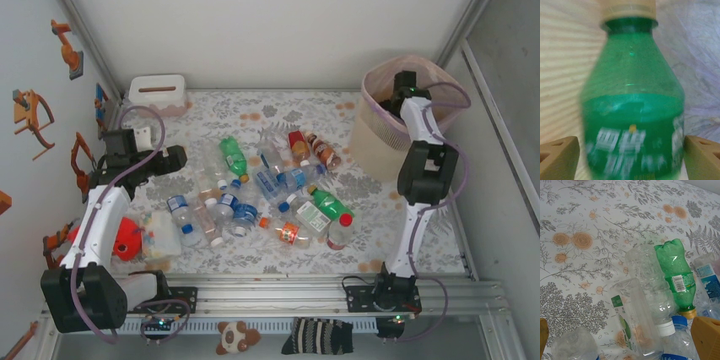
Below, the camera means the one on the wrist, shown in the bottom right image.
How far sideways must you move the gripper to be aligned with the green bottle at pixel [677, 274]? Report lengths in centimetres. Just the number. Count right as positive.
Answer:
+11.2
